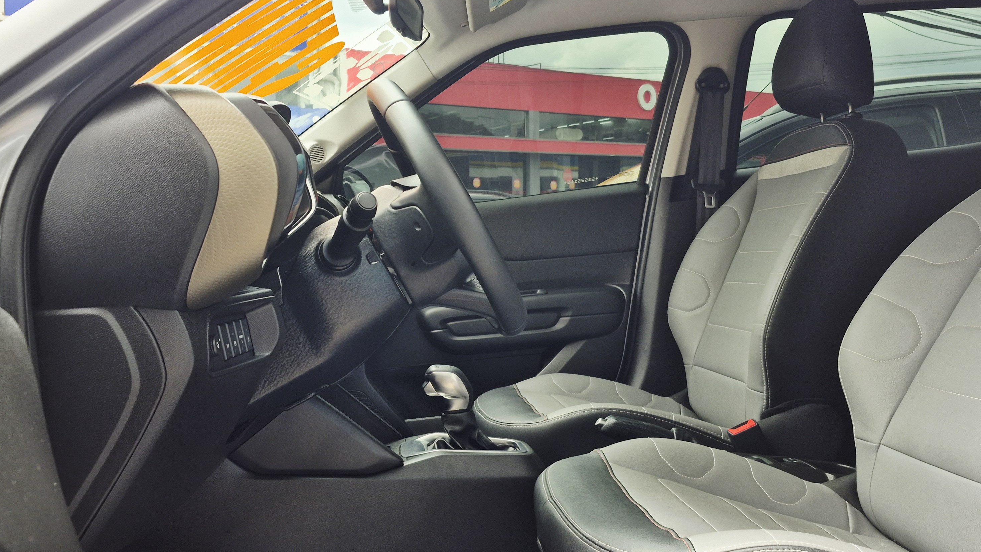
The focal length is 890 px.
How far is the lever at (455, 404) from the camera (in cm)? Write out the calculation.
Endpoints: (435, 364), (480, 447)
Real span ≈ 14.9 cm
Span in the image = sqrt((480 - 435)^2 + (447 - 364)^2) = 94 px
Depth = focal length * real span / span in the image = 890 * 14.9 / 94 = 141.1 cm
